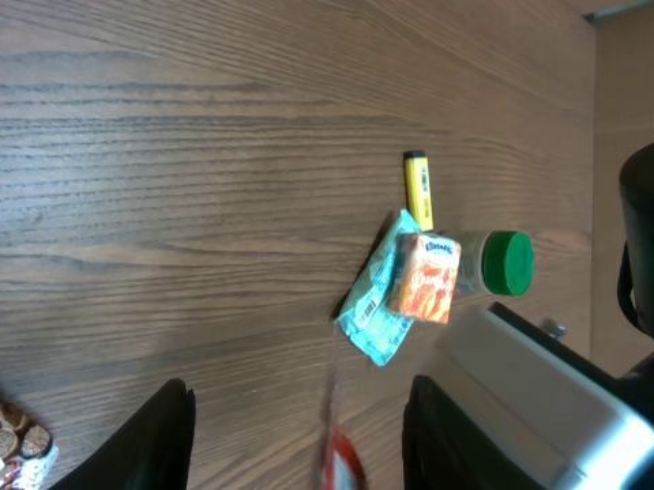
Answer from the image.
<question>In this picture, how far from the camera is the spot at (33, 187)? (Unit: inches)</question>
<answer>~9.1 in.</answer>
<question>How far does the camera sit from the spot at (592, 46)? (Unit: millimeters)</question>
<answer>~845 mm.</answer>
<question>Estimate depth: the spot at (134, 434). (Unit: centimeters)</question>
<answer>~6.5 cm.</answer>
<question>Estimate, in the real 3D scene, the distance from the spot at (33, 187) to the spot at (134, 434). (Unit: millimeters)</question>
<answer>~220 mm.</answer>
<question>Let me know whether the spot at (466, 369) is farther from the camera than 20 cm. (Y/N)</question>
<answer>N.</answer>
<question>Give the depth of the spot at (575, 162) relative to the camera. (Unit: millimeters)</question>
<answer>~802 mm.</answer>
